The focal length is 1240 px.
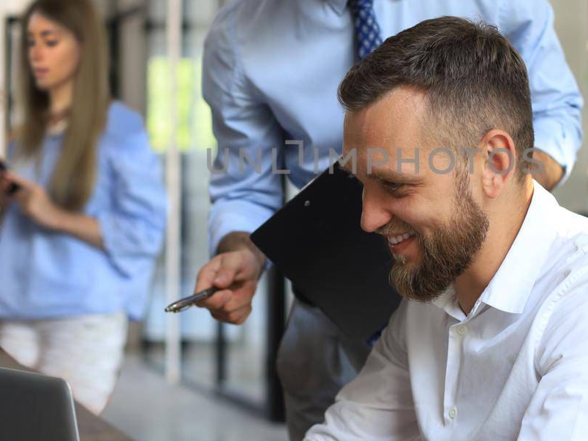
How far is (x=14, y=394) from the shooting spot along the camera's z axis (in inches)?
41.2

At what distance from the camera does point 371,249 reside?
1.88 meters

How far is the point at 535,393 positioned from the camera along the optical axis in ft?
4.19

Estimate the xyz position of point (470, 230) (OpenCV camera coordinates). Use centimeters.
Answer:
(20, 1, 139)

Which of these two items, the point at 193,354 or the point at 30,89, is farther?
the point at 193,354

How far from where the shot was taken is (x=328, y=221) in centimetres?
184

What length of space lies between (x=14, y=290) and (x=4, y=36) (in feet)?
26.7

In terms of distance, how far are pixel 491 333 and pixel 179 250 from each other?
614cm

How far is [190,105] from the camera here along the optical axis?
24.0 ft

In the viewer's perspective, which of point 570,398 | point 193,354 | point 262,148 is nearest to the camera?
point 570,398

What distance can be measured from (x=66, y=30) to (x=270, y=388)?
9.97 feet

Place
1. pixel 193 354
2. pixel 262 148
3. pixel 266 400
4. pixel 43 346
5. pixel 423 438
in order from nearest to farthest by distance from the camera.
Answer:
pixel 423 438, pixel 262 148, pixel 43 346, pixel 266 400, pixel 193 354

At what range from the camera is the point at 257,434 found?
5.75 meters

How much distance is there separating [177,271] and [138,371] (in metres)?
0.71

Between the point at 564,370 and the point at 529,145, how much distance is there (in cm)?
30

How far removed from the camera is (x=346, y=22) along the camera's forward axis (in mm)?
2051

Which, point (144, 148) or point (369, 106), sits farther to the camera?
point (144, 148)

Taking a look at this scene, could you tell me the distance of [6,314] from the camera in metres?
3.20

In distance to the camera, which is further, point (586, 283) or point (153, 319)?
point (153, 319)

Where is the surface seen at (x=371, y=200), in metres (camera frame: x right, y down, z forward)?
(0.09, -0.02, 1.40)

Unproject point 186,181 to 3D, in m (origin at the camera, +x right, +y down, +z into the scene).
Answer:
(-0.64, -0.23, 7.47)

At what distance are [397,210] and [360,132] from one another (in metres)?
0.10

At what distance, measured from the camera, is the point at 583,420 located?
1.21m
